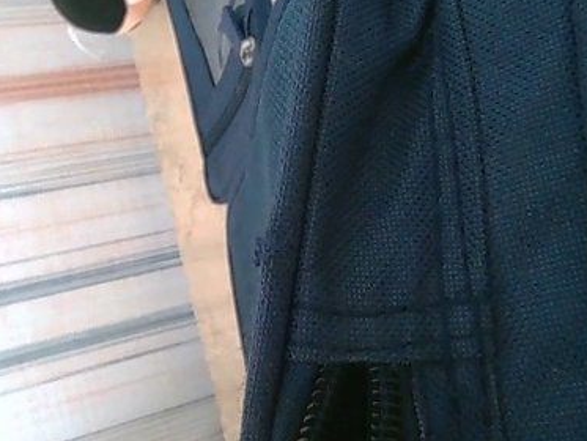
From the camera, how far is pixel <326, 18>, in mm? Number only.
86

If I'm looking through this camera, how far away is pixel <387, 30>, in mm? Number only.
90

How far apart are pixel <326, 18> and pixel <8, 200> in real space, point to point, in mm? Number only.
674

Range to pixel <65, 440>, in mm? Number only.
675

which one closer to camera, pixel <567, 57> or pixel <8, 200>?
pixel <567, 57>

Distance, pixel <387, 30> to pixel <430, 367>, in mm? Number only.
48

Work out how far pixel <411, 19> is from the camera's viewpoint. Use mm. Number only.
92

What distance separates pixel <411, 19> from pixel <567, 57>, in mm? Number only.
22

